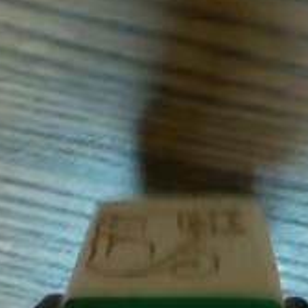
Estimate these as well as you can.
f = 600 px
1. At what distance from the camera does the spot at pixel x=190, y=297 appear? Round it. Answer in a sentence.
The distance between the camera and the spot at pixel x=190, y=297 comes out to 9 centimeters.
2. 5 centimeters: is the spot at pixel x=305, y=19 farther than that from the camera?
yes
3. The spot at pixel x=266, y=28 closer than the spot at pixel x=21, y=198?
yes
